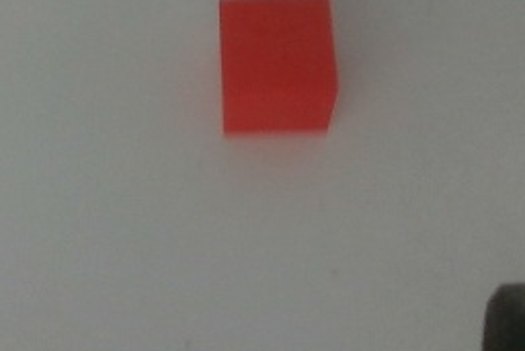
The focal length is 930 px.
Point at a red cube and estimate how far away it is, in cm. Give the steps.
Location: (275, 23)
Endpoints: (221, 64), (334, 60)
Span in the image = √((334 − 221)² + (64 − 60)²) = 113 px
Real span ≈ 5.0 cm
Depth = focal length × real span / span in the image = 930 × 5.0 / 113 = 41.2 cm
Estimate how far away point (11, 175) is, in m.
0.452
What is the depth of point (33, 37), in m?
0.484
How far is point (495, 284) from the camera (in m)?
0.412
